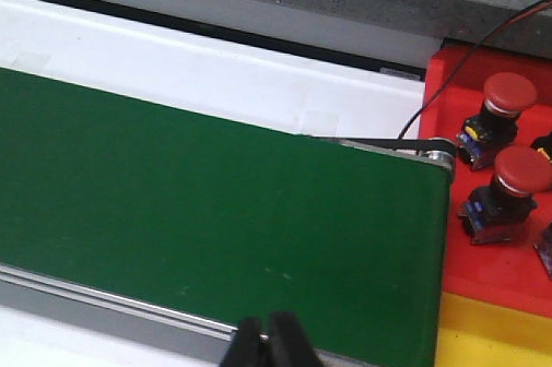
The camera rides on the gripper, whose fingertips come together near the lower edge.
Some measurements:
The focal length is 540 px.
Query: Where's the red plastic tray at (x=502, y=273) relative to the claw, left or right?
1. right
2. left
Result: 1. right
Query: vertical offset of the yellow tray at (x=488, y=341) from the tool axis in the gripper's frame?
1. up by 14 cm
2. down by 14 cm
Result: 2. down by 14 cm
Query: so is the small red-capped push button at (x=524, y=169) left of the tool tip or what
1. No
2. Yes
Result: 1. No
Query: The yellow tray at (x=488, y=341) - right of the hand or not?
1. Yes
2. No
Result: 1. Yes
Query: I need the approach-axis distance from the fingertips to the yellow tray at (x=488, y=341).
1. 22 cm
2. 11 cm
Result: 1. 22 cm
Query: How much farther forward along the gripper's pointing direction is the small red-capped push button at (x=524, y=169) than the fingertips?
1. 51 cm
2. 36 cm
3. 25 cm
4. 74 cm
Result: 3. 25 cm
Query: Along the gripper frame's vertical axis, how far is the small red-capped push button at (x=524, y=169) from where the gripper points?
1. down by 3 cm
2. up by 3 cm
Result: 1. down by 3 cm
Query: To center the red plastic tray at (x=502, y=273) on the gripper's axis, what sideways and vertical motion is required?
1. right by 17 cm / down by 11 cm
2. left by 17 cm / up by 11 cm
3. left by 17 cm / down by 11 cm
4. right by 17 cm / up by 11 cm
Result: 1. right by 17 cm / down by 11 cm
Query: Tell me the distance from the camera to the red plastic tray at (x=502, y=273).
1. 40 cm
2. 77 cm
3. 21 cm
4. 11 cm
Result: 1. 40 cm
